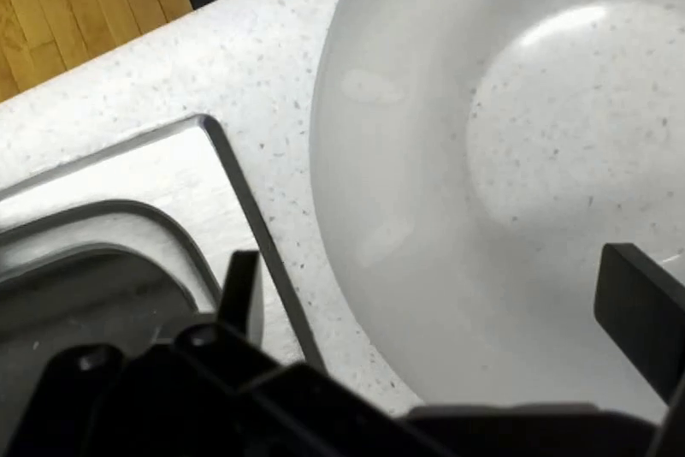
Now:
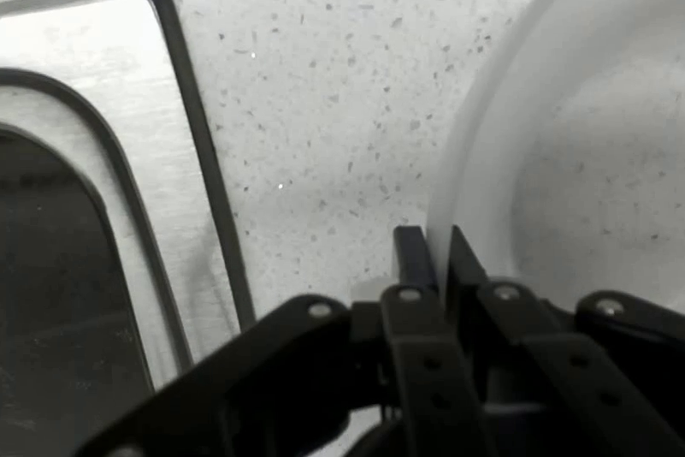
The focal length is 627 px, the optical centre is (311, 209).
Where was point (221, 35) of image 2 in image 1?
[261, 144]
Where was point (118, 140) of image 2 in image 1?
[195, 242]
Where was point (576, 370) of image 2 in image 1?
on the gripper
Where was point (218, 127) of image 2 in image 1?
[271, 218]
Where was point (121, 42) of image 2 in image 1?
[185, 165]
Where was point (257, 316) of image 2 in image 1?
[331, 375]
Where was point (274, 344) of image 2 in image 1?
on the gripper
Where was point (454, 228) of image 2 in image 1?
moved
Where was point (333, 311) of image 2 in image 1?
on the gripper
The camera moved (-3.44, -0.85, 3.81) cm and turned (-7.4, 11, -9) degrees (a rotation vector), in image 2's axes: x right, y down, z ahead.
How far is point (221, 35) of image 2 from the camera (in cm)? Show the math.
In image 1: (261, 144)
Lens distortion: small
With the camera's turn undone = (261, 144) rotated by (7.4, -11, 9) degrees = (152, 40)
Disparity in x = 152 - 221 = -69 px
Pixels from centre = 152 - 311 = -159 px
Depth = (focal length · move right - pixels from centre · move ahead) / disparity = (627 · (-3.44) - (-159) · 3.81) / (-69) = (-2156.88 - (-605.79)) / (-69) = -1551.09 / (-69) = 22.5 cm
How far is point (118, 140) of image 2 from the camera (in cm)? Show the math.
In image 1: (195, 242)
Lens distortion: small
With the camera's turn undone = (195, 242) rotated by (7.4, -11, 9) degrees = (66, 131)
Disparity in x = 66 - 118 = -52 px
Pixels from centre = 66 - 311 = -245 px
Depth = (focal length · move right - pixels from centre · move ahead) / disparity = (627 · (-3.44) - (-245) · 3.81) / (-52) = (-2156.88 - (-933.45)) / (-52) = -1223.43 / (-52) = 23.5 cm
